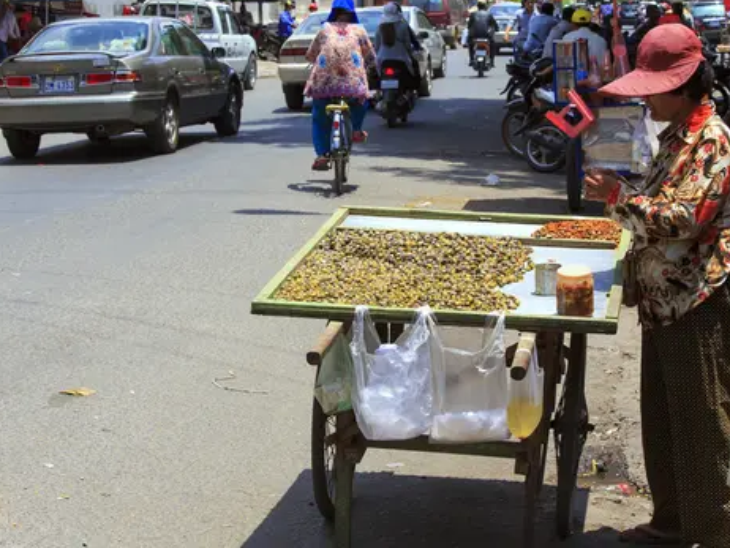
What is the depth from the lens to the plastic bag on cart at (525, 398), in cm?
449.2
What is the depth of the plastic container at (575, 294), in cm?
438.3
